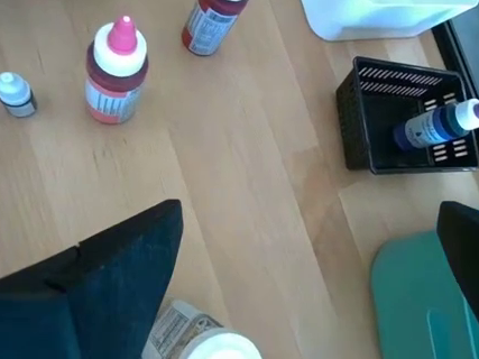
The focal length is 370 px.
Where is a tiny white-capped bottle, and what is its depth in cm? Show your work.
Location: (14, 90)
Opposite edges: (1, 101), (29, 87)
Apparent size = √((29 − 1)² + (101 − 87)²) = 31 px
True size ≈ 1.9 cm
Depth = focal length × true size / apparent size = 370 × 1.9 / 31 = 22.7 cm
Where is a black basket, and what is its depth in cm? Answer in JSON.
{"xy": [389, 91], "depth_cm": 41.1}
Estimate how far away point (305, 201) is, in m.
0.346
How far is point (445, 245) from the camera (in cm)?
10.3
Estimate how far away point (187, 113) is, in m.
0.311
